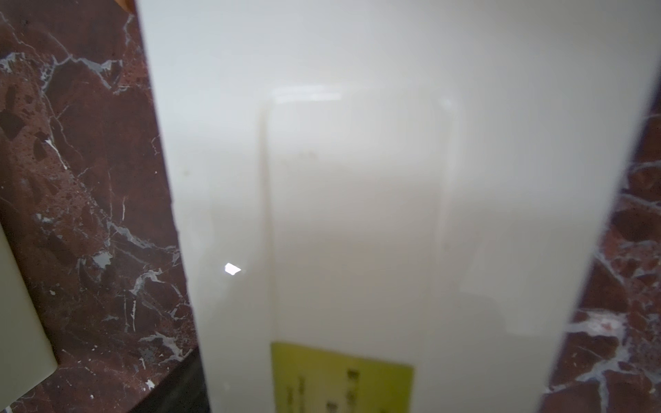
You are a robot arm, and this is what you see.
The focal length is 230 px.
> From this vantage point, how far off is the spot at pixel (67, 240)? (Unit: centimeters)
Roughly 21.3 centimeters.
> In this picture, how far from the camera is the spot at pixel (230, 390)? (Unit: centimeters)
Roughly 6.1 centimeters.
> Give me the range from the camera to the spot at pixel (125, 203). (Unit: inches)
Roughly 7.6 inches.
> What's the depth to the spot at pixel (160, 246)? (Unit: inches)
Roughly 7.7 inches.
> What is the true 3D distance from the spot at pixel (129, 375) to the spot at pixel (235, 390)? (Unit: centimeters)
Roughly 26.9 centimeters.
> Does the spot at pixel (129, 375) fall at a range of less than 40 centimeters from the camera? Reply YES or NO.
YES.
